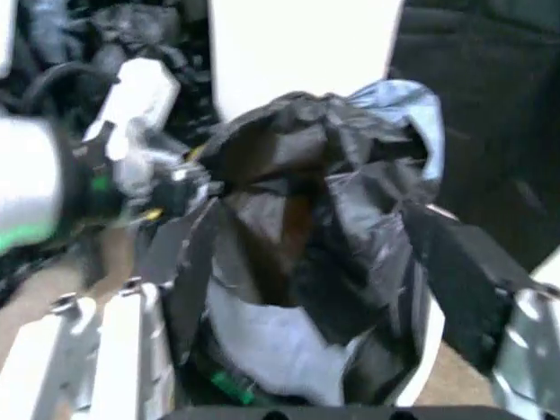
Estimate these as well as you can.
Question: Along the viewing direction, how far away is pixel (33,217), in cm? Leave out the unit.
Answer: 17.2

Question: Along the viewing direction, how far away is pixel (33,135), in cm? Leave out the unit.
Answer: 17.2

Question: Along the viewing direction, how far away is pixel (102,150), in cm? Leave out the unit.
Answer: 20.3

Question: Along the viewing direction, how far away is pixel (123,189), in cm? Leave out the unit.
Answer: 21.7

Question: Along the viewing direction, how far away is pixel (53,210), in cm? Leave out the unit.
Answer: 17.9

Question: Along the viewing direction, how far away is pixel (58,166), in cm? Leave out the unit.
Answer: 17.8

Question: Tell me the distance from the camera to pixel (22,236). (Unit: cm) Leave out the unit.
Answer: 17.5

Question: need distance pixel (123,189) to pixel (22,236)
(Unit: cm) Leave out the unit.
Answer: 6.2

